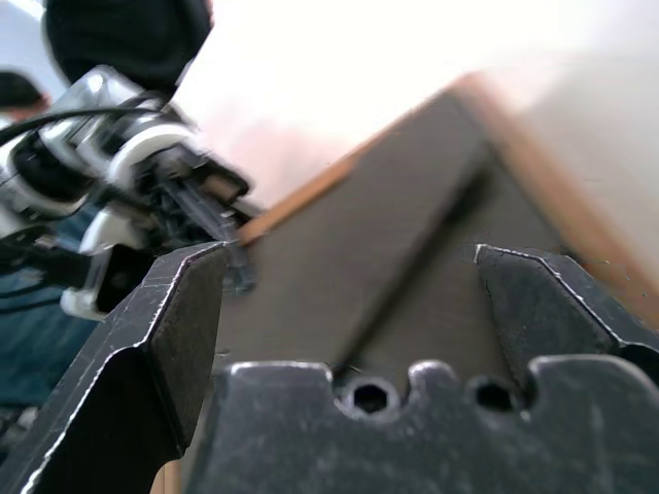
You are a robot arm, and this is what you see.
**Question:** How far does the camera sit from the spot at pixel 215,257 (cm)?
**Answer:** Approximately 9.1 centimetres.

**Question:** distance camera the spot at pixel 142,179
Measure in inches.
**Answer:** Roughly 8.0 inches from the viewpoint.

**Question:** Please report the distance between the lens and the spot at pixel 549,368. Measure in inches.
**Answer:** That's 2.1 inches.

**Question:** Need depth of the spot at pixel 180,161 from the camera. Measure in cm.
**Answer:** The spot at pixel 180,161 sits about 20.1 centimetres away.

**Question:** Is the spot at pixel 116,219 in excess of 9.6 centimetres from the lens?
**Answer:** yes

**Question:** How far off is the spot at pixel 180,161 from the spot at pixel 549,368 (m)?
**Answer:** They're about 0.188 metres apart.

